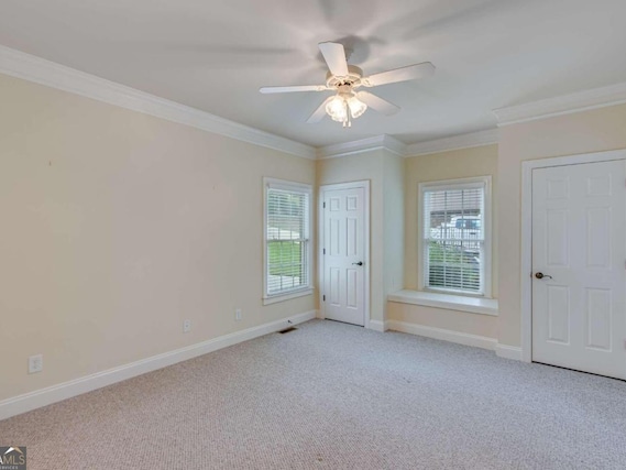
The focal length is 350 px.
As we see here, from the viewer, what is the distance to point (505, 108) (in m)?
3.54

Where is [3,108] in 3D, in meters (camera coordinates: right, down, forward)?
(-2.19, -0.89, 2.43)

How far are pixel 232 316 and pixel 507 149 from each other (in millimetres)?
3528

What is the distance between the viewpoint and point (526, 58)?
8.42 ft

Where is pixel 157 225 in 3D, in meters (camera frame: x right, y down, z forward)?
(-1.51, -0.10, 3.35)

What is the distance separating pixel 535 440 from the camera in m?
2.24

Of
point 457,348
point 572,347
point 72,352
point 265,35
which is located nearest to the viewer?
point 265,35

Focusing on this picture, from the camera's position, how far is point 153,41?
7.56 feet

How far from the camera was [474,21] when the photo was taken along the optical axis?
6.93 ft

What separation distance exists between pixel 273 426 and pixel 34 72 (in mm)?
3091

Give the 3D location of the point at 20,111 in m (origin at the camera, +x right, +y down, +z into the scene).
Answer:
(-2.13, -0.90, 2.50)

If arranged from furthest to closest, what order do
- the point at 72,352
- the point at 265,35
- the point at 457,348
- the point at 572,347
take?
1. the point at 457,348
2. the point at 572,347
3. the point at 72,352
4. the point at 265,35

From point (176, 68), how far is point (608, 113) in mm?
3746

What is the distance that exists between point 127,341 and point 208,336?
0.88 meters

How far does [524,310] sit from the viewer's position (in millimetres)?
3564

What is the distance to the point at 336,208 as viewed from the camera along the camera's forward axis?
509 centimetres

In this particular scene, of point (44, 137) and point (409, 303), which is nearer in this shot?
point (44, 137)

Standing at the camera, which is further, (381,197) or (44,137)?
(381,197)

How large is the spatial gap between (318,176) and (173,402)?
11.8ft

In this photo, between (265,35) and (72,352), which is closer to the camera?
(265,35)

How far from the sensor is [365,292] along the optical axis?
4.79 meters

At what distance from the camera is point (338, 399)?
108 inches

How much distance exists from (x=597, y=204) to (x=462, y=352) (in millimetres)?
1938
